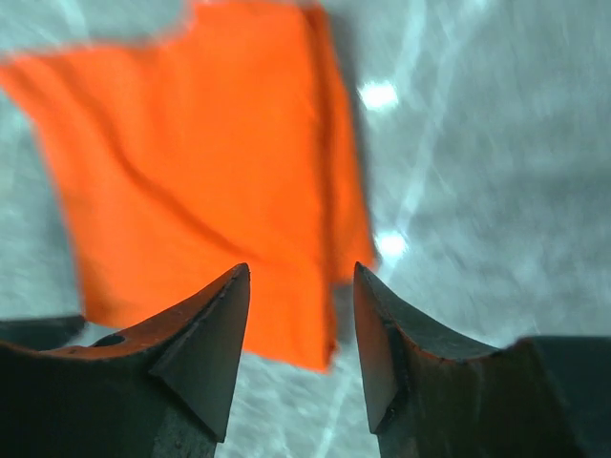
how far is it the surface at <469, 152> to the surface at <278, 166>
(Unit: centimeters) Roughly is fine.
Answer:
About 10 centimeters.
distance from camera to the surface at <37, 281>? (Unit: centimeters) Roughly is fine.
Answer:
About 39 centimeters.
Is the surface at <114, 308> farther from the camera than the surface at <256, 267>? True or false?
Answer:
True.
How far does the surface at <260, 62> lie from the point of view of this shot? (Unit: centimeters) Roughly is fine.
Answer:
About 20 centimeters.
So how far away from us is the surface at <481, 301> in this picture? (Unit: centimeters) Roughly is fine.
Answer:
About 21 centimeters.
Depth to the surface at <469, 152>, please. (Unit: centimeters) Roughly is fine.
Answer:
About 19 centimeters.
How far off is the surface at <278, 166> from whoever took this picture? (Unit: centimeters) Roughly is fine.
Answer:
About 21 centimeters.
how far is the surface at <481, 301> from the surface at <256, 267> in real life
(Unit: centimeters) Roughly is fine.
Answer:
About 13 centimeters.
